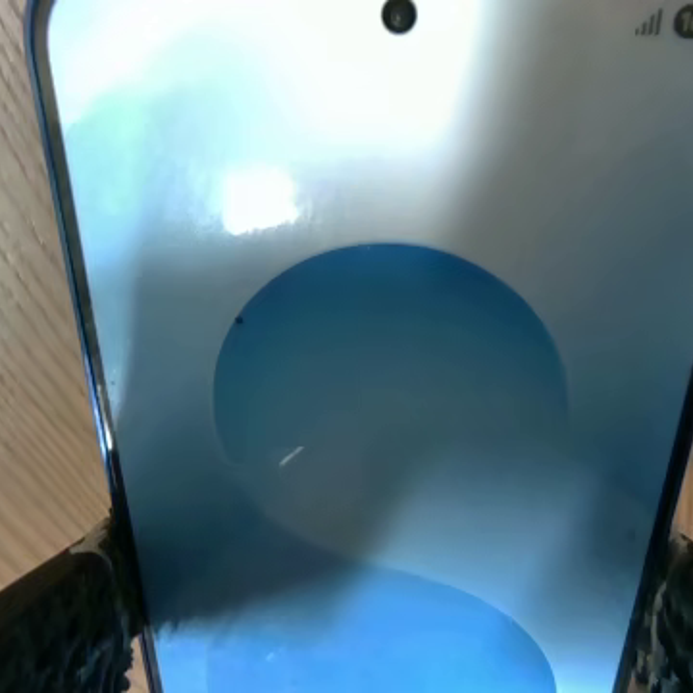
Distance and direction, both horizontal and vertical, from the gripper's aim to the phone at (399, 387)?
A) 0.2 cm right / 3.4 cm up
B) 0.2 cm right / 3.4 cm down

A)

